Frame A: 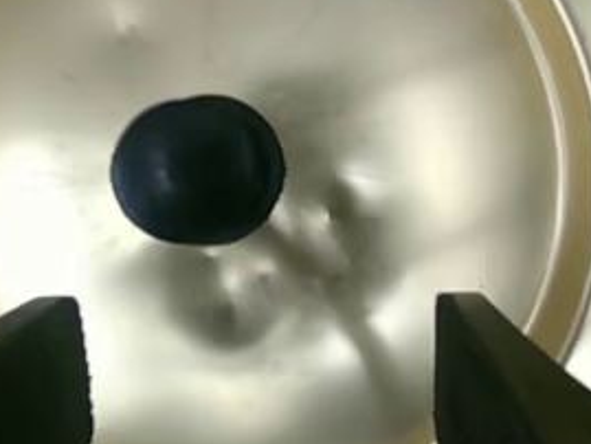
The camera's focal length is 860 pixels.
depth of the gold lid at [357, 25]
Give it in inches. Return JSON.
{"estimate_in": 6.4}
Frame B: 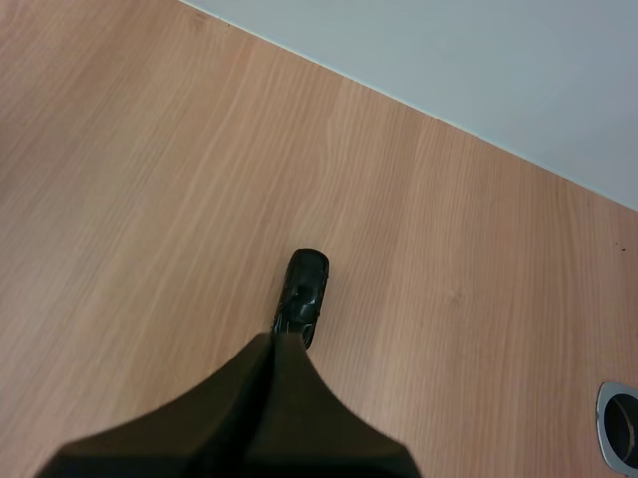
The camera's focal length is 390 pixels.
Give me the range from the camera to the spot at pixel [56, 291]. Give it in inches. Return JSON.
{"estimate_in": 9.0}
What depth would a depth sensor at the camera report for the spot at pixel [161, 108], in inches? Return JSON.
{"estimate_in": 11.4}
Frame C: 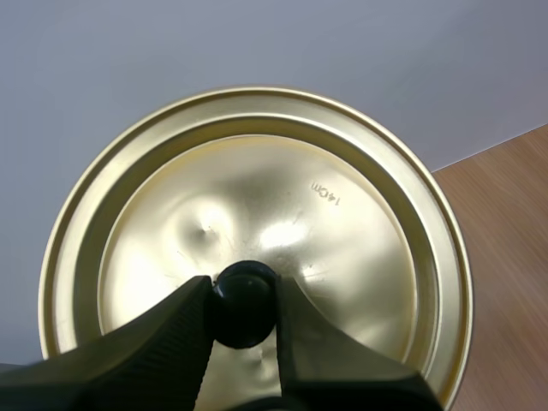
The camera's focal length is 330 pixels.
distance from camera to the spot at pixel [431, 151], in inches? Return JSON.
{"estimate_in": 17.4}
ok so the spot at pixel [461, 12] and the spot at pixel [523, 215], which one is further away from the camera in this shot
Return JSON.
{"estimate": "spot at pixel [523, 215]"}
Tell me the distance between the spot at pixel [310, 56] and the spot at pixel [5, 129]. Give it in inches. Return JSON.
{"estimate_in": 9.8}
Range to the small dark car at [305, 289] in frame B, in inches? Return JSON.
{"estimate_in": 10.0}
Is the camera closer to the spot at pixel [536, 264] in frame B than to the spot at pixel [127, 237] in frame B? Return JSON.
{"estimate": false}
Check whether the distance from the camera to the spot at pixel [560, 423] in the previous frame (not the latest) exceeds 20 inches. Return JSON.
{"estimate": false}
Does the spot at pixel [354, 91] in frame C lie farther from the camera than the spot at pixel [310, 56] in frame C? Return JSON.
{"estimate": true}
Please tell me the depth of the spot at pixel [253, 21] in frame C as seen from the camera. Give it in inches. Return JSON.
{"estimate_in": 9.3}
